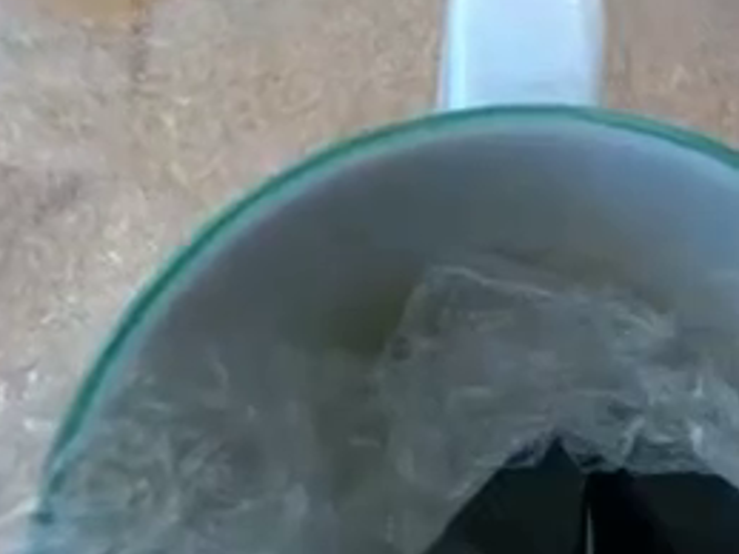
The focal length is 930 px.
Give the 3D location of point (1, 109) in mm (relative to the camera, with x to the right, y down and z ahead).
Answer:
(-79, -36, 216)

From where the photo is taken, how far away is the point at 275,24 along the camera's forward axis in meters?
0.229

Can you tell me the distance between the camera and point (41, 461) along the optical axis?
0.604 feet

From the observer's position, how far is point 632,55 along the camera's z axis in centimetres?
23.0

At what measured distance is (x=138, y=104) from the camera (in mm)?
218

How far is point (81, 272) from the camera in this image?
20.1 cm

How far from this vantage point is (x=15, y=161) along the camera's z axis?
0.693 ft

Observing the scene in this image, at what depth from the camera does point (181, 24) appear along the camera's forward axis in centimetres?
22.8

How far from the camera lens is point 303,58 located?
0.740ft

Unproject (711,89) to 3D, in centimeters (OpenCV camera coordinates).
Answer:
(8.7, -4.8, 22.7)

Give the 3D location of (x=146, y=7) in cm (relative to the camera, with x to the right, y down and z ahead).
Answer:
(-5.1, -6.3, 23.0)

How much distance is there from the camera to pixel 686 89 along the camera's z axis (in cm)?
22.7
